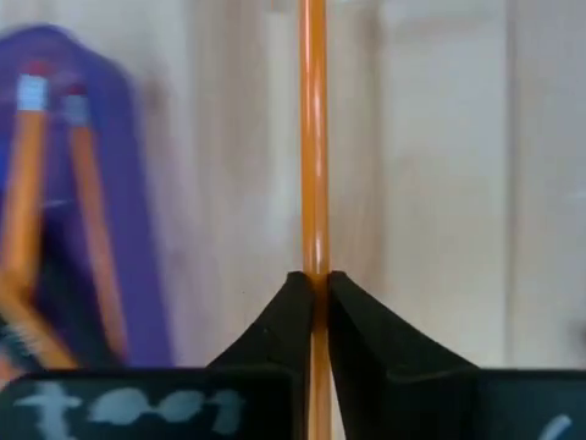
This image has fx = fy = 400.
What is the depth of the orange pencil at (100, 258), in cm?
18.8
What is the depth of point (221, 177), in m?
0.172
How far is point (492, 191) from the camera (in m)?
0.141
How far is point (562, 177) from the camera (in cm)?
13.4
